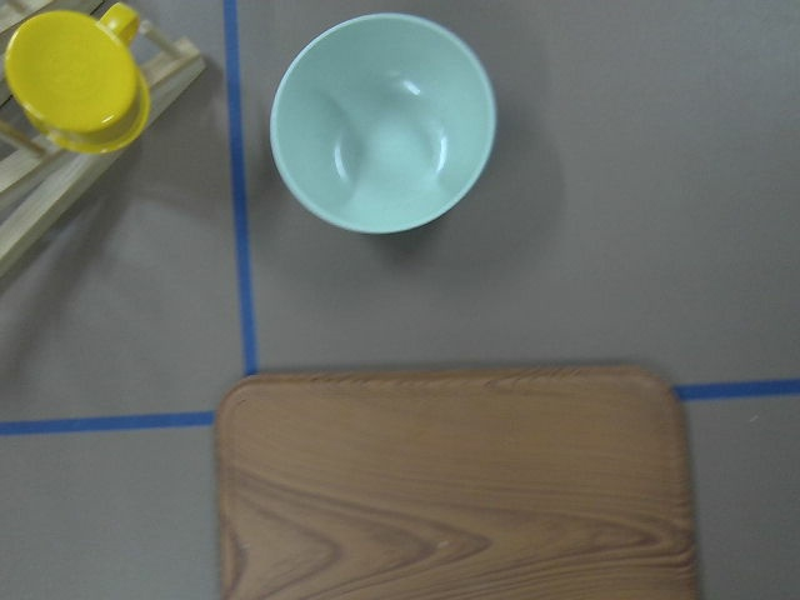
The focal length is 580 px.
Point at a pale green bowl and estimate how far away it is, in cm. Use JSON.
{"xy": [381, 134], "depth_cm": 39.7}
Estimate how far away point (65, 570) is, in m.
0.411
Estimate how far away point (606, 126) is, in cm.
38.4
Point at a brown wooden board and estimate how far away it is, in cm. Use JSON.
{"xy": [531, 481], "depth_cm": 36.2}
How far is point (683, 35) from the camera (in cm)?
38.2
